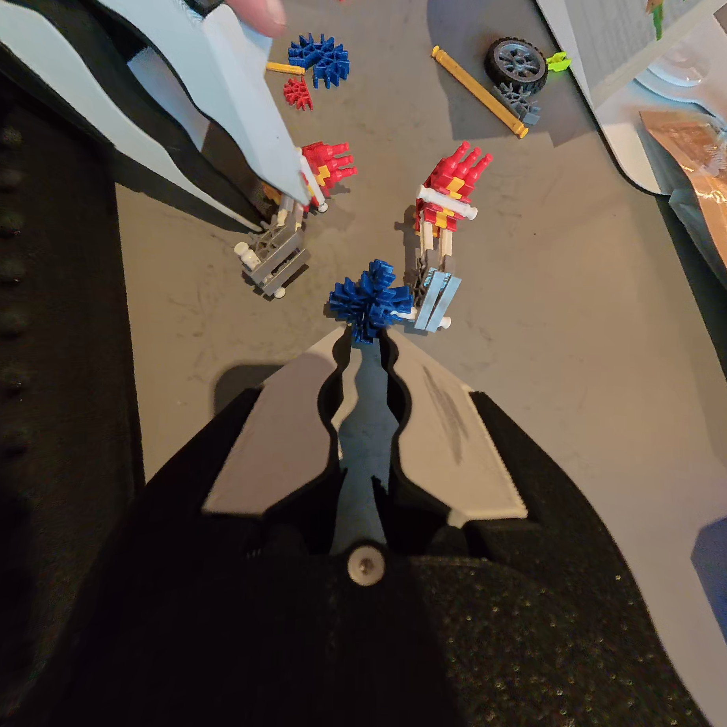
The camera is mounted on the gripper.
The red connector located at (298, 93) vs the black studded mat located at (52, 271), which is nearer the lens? the black studded mat
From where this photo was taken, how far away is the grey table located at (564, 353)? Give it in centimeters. 17.4cm
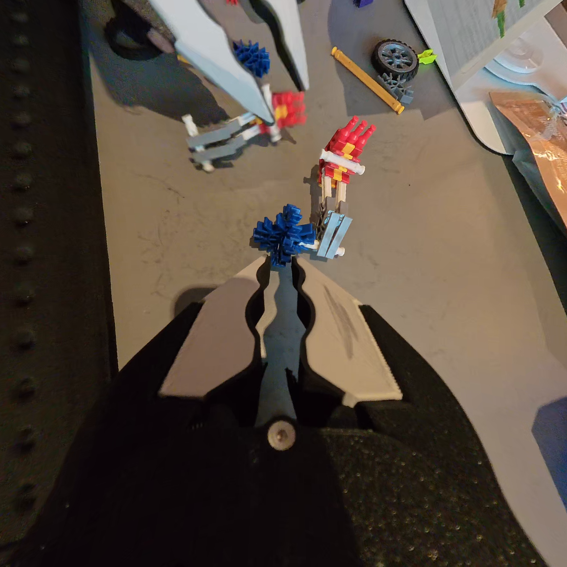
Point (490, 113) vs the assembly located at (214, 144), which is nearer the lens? the assembly located at (214, 144)
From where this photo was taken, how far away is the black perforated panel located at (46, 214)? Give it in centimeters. 13.0cm
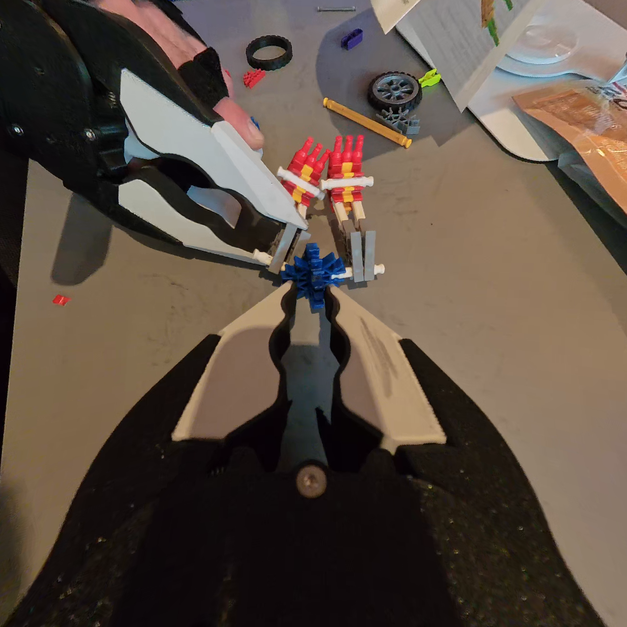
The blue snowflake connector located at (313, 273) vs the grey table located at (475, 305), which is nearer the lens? the blue snowflake connector
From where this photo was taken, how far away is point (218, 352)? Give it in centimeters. 8.8cm
